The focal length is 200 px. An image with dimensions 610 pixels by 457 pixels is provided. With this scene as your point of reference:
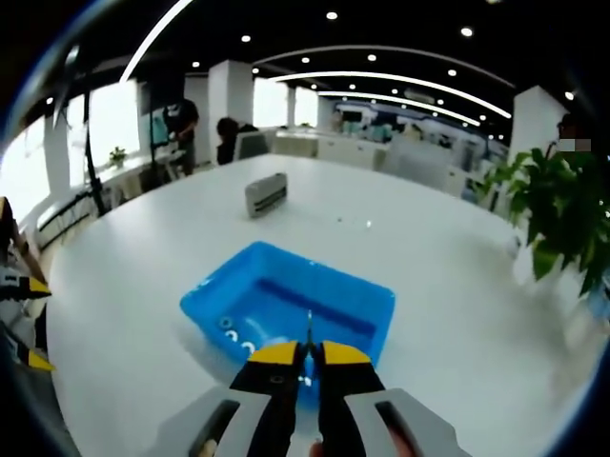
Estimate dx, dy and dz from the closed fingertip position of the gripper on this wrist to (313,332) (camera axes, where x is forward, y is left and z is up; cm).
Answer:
(6.9, -0.2, -3.0)

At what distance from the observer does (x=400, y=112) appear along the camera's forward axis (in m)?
4.263

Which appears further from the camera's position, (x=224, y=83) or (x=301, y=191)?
(x=224, y=83)

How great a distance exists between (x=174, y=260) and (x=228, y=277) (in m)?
0.149

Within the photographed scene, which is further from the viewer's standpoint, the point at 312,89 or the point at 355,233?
the point at 312,89

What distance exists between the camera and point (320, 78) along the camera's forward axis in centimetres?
446.0

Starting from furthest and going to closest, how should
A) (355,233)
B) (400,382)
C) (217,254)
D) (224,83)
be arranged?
(224,83)
(355,233)
(217,254)
(400,382)

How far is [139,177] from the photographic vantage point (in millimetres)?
1888

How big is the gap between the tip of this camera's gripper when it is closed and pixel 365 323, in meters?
0.097

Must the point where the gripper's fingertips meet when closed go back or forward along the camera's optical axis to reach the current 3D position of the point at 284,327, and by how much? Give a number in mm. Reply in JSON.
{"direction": "forward", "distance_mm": 74}

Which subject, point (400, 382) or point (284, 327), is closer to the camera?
point (400, 382)

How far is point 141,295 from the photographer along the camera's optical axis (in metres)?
0.207

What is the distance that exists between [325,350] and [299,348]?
0.013m

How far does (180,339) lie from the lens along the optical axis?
17.0 cm

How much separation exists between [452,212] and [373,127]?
207.35 inches

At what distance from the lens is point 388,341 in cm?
18.7

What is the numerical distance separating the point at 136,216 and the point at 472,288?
772mm

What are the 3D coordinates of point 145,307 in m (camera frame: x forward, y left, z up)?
(0.194, 0.213, -0.084)

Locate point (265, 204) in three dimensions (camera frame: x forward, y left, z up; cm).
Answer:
(40.7, 8.7, 8.1)

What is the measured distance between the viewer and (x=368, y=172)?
2.609 ft

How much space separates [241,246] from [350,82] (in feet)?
20.765

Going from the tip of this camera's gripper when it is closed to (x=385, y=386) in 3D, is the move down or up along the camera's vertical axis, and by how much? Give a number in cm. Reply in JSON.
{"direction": "down", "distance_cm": 7.2}

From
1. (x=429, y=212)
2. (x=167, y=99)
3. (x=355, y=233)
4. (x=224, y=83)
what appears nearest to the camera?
(x=355, y=233)

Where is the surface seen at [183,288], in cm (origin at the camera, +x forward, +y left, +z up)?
(23.2, 16.7, -6.0)

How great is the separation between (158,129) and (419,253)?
1974 millimetres

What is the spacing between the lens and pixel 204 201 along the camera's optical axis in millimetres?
475

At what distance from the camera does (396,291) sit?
0.818ft
